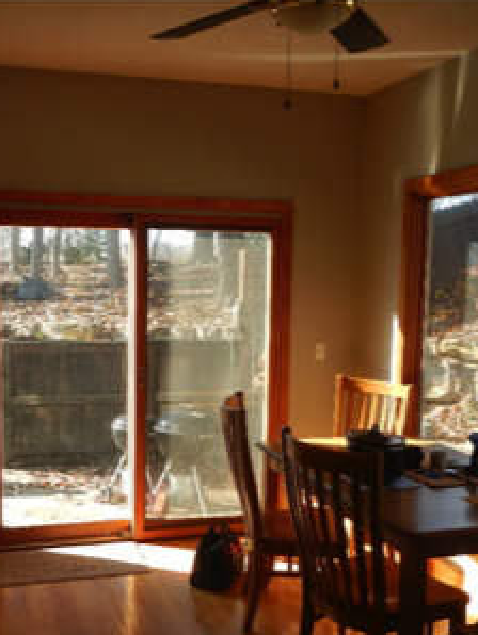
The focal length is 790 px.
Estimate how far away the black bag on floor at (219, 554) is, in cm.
391.0
